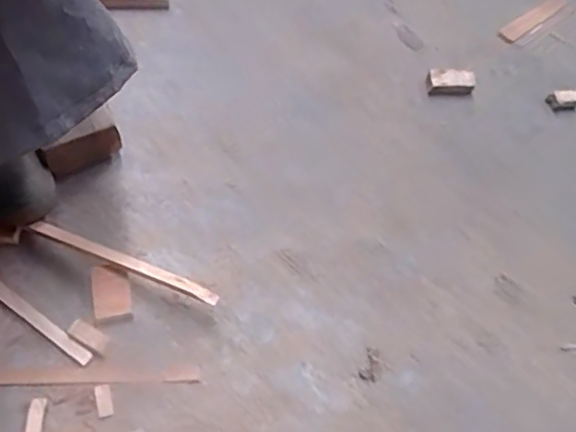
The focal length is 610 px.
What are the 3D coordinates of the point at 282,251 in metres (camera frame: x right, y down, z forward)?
(-0.008, 0.045, 0.759)

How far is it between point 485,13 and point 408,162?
0.308m

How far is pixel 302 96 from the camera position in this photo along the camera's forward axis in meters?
0.879

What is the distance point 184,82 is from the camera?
0.876m

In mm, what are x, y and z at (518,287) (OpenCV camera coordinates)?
(281, 89, 784)

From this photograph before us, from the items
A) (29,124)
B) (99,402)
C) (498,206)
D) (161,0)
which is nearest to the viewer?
(29,124)

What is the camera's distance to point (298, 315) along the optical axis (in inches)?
28.63

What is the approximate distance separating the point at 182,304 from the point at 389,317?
24.7cm

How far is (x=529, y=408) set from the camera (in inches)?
28.05

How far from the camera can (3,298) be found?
26.87 inches

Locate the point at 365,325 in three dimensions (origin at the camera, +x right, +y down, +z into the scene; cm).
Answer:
(9.0, 13.0, 73.2)

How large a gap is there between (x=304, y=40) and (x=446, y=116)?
24.4cm

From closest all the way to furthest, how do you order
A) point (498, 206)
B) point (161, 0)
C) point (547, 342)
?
point (547, 342)
point (498, 206)
point (161, 0)

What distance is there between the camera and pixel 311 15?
38.88 inches

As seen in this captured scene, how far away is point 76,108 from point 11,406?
346 millimetres

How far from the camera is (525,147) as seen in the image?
902mm

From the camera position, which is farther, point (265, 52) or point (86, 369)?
point (265, 52)

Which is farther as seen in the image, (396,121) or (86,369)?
(396,121)

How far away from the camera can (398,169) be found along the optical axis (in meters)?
0.852

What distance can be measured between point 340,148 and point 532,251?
275mm

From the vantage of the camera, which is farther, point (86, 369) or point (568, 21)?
point (568, 21)

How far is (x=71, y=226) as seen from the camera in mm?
737

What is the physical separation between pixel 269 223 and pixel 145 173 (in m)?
0.177
